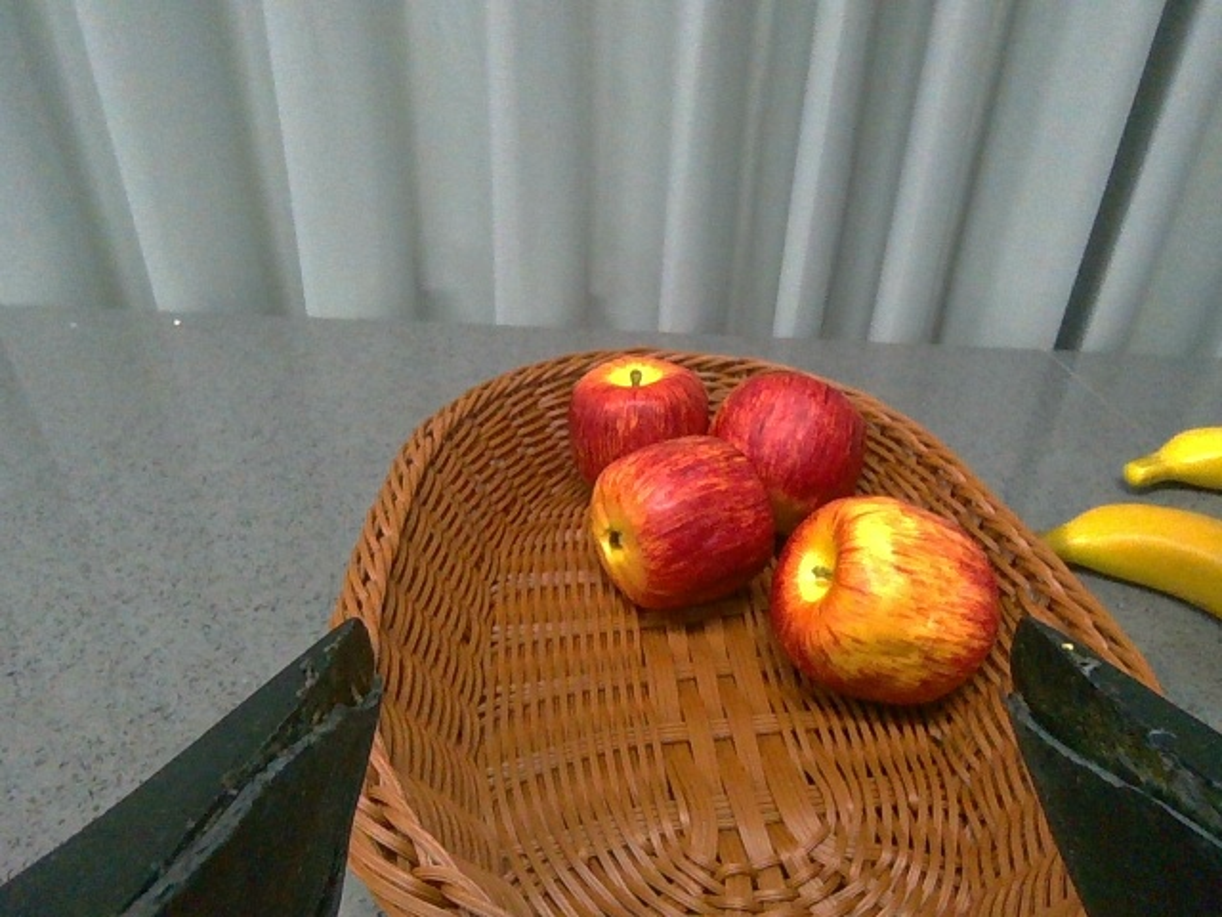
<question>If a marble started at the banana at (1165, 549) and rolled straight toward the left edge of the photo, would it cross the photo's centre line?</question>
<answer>yes</answer>
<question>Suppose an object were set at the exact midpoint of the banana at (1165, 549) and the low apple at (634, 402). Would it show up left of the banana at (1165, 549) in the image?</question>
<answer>yes</answer>
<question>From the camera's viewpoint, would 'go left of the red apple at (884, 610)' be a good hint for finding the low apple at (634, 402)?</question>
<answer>yes</answer>
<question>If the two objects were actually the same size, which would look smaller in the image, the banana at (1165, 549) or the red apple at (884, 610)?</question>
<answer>the banana</answer>
